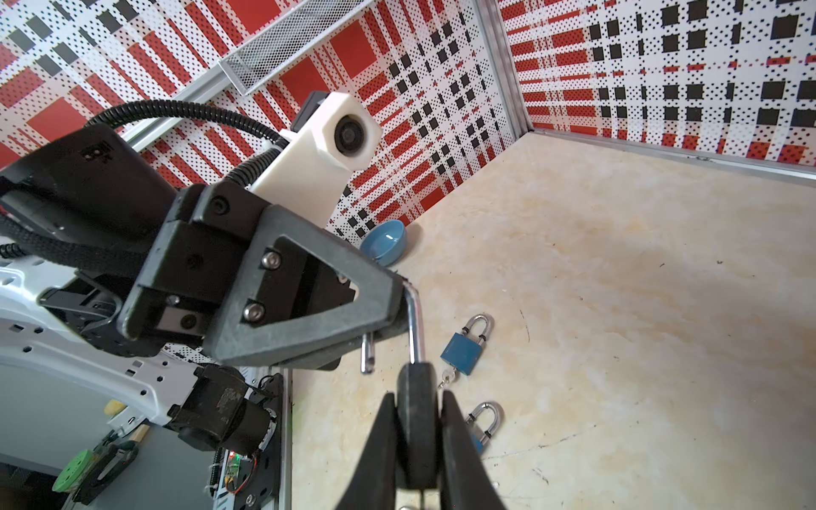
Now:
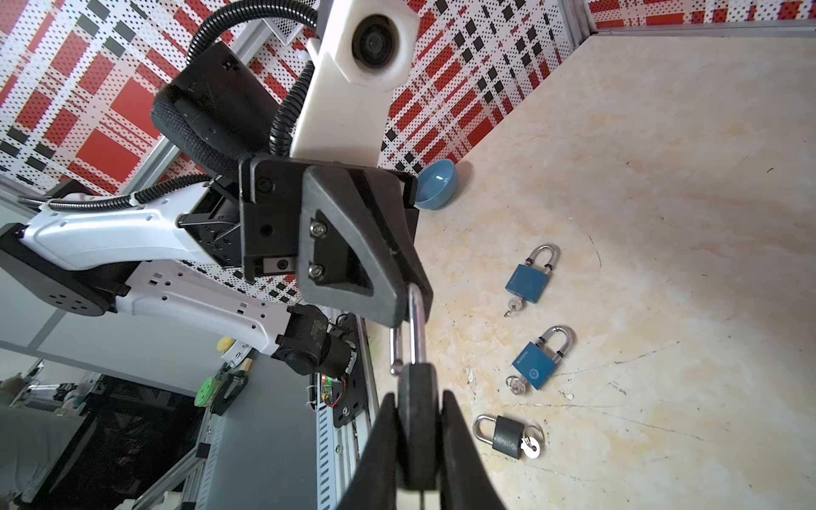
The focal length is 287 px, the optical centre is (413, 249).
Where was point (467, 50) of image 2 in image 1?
[423, 127]
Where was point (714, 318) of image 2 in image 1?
[624, 402]
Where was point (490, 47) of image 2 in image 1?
[444, 128]
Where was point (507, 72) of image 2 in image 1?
[458, 151]
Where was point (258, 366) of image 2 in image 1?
[154, 436]
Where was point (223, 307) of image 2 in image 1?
[106, 365]
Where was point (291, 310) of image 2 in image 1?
[200, 373]
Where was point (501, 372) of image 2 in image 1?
hidden
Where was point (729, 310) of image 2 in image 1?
[636, 394]
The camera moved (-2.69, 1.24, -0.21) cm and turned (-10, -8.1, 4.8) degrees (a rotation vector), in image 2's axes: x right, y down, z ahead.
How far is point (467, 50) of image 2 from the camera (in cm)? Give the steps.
Match in image 1: (423, 127)
Lens distortion: small, but non-square pixels can throw off triangulation
Estimated depth ≈ 61.3 cm
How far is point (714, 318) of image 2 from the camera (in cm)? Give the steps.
Match in image 1: (624, 402)
Lens distortion: small, but non-square pixels can throw off triangulation
Estimated depth ≈ 26.0 cm
